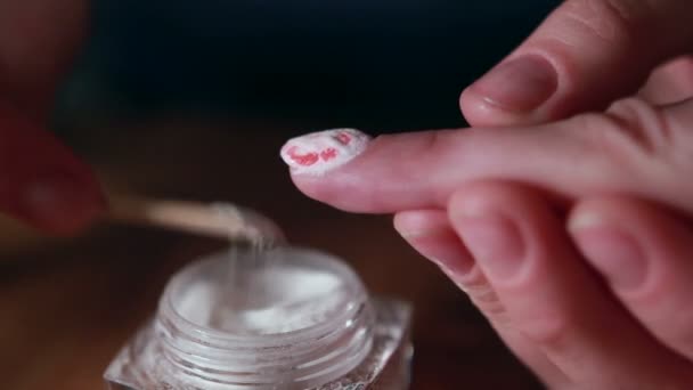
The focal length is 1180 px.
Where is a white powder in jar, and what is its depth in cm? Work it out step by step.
Position in the image: (263, 300)
Opposite edges: (178, 307), (345, 293)
Size in the image = √((345 - 178)² + (307 - 293)²) = 168 px
Physical size ≈ 2.7 cm
Distance = focal length · physical size / size in the image = 1180 · 2.7 / 168 = 19.0 cm
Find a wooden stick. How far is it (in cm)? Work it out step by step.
Position in the image: (194, 217)
Opposite edges: (109, 203), (280, 230)
Size in the image = √((280 - 109)² + (230 - 203)²) = 173 px
Physical size ≈ 3.2 cm
Distance = focal length · physical size / size in the image = 1180 · 3.2 / 173 = 21.8 cm
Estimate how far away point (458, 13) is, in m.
0.265
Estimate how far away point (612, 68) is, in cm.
17.9
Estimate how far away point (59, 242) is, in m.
0.232
